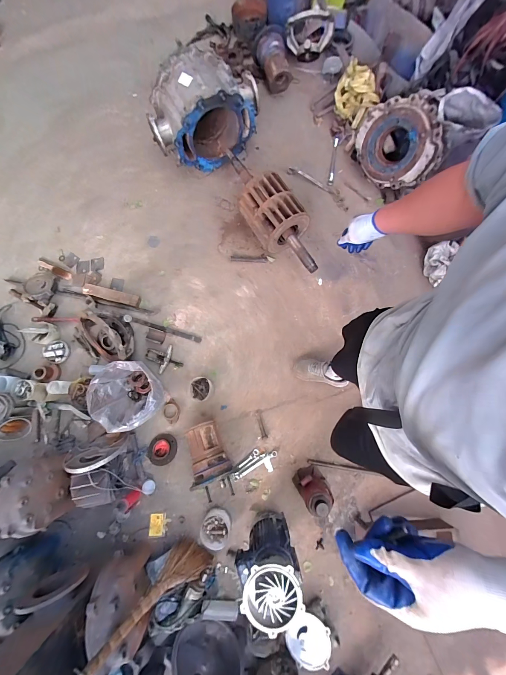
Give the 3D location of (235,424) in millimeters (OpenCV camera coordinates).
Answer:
(-94, 472, 1453)

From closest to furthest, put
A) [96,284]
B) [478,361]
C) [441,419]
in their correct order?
[478,361] → [441,419] → [96,284]

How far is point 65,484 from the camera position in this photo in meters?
1.316

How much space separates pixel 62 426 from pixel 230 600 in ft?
4.179

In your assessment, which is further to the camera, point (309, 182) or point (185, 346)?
point (309, 182)

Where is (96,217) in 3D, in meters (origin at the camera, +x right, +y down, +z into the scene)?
(-1.072, -0.818, 1.828)

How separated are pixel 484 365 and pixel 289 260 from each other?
1537 millimetres

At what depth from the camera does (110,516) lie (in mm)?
1401

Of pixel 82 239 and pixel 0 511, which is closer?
pixel 0 511

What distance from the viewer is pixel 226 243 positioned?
1783mm

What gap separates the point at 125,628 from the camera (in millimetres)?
982

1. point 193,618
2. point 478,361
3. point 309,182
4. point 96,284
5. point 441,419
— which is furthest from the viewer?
point 309,182

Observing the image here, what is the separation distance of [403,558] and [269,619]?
97.2cm

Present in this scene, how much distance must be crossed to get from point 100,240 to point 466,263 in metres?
2.056

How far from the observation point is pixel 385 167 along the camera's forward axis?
169.5 centimetres

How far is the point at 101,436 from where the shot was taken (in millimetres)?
1386

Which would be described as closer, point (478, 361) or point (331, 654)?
point (478, 361)

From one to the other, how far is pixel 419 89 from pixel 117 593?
287.7 centimetres

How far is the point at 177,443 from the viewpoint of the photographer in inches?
57.58

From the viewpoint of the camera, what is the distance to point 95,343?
5.104 feet

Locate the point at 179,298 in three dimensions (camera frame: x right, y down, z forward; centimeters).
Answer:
(-45.8, -24.0, 166.6)

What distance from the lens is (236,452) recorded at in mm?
1435

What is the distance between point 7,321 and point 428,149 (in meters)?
2.726
